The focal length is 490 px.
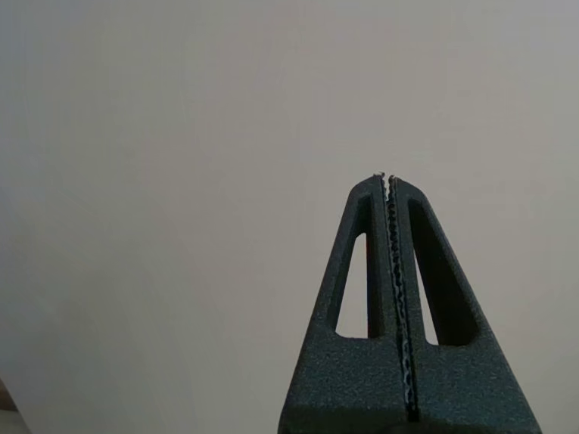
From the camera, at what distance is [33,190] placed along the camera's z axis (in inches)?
22.23

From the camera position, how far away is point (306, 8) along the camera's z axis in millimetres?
410

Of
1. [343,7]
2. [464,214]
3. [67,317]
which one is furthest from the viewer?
[67,317]

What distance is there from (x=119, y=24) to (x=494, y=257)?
454 mm

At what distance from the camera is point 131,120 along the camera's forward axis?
0.498 meters

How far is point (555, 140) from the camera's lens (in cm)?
44.9

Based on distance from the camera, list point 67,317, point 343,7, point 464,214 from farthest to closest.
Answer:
1. point 67,317
2. point 464,214
3. point 343,7

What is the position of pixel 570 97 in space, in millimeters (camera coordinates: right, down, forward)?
(255, -109, 421)

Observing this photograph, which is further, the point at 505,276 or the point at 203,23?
the point at 505,276

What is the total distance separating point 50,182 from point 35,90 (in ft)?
0.349

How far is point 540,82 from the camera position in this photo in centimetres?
41.8

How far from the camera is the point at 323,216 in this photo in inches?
21.32

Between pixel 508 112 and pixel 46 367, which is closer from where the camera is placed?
pixel 508 112

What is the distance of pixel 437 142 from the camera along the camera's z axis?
1.537 feet

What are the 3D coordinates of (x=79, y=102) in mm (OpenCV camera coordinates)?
(-201, -111, 495)

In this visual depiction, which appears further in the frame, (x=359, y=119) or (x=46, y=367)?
(x=46, y=367)

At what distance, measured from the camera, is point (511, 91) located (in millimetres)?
426

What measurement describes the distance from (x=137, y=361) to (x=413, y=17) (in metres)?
0.599

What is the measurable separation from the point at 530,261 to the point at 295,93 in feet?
1.091

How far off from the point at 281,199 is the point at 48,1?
0.274 meters

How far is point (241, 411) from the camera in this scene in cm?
78.6

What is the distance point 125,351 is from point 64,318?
0.093 m

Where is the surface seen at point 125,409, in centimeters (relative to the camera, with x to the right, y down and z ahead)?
(-26.1, 31.0, 81.1)
